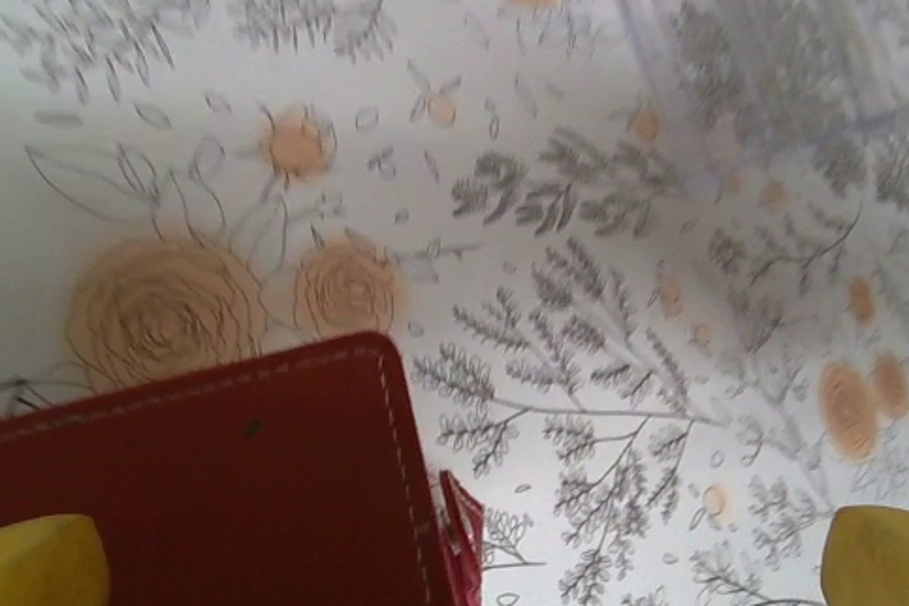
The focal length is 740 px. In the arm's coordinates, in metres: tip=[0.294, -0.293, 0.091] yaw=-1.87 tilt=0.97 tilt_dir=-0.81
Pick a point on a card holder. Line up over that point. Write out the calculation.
Card holder: at (221, 539)
Where the gripper would land: (363, 545)
Error right in the image: about -0.019 m
Error up in the image: about 0.000 m
Image right, in the arm's axes = (cos(yaw), sin(yaw)) = (cos(-1.87), sin(-1.87)) = (-0.295, -0.956)
Image up, in the arm's axes = (-sin(yaw), cos(yaw)) = (0.956, -0.295)
Move = error right * image right + error up * image up = -0.019 * (-0.295, -0.956) + 0.000 * (0.956, -0.295) = (0.006, 0.018) m
Target = tip + move = (0.294, -0.293) + (0.006, 0.018) = (0.300, -0.275) m
Distance to move = sqrt(0.006^2 + 0.018^2) = 0.019 m
Lined up to begin with (within 0.02 m)? 0.019 < 0.02, so yes
